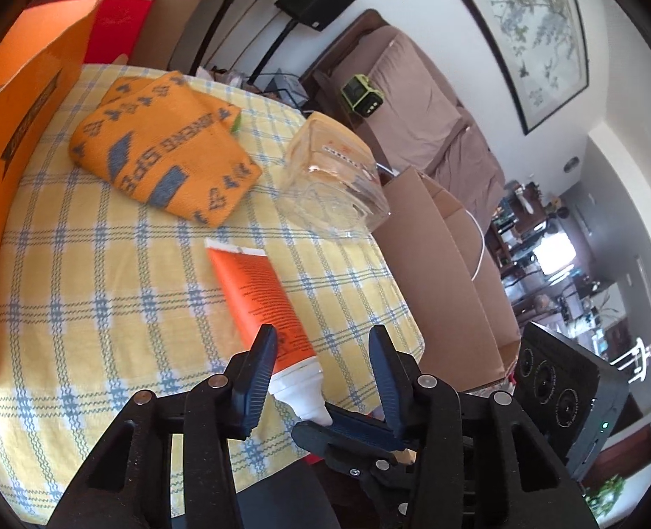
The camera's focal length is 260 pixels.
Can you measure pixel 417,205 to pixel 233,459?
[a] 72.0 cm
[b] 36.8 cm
b
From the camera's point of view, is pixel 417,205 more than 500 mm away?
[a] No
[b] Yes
a
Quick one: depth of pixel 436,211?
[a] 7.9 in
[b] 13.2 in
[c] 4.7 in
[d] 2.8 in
b
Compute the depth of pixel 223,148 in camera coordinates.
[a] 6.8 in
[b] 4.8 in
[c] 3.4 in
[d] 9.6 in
a
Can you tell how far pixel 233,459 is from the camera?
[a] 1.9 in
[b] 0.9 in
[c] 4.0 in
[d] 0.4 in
c
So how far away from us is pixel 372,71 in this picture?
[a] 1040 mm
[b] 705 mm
b
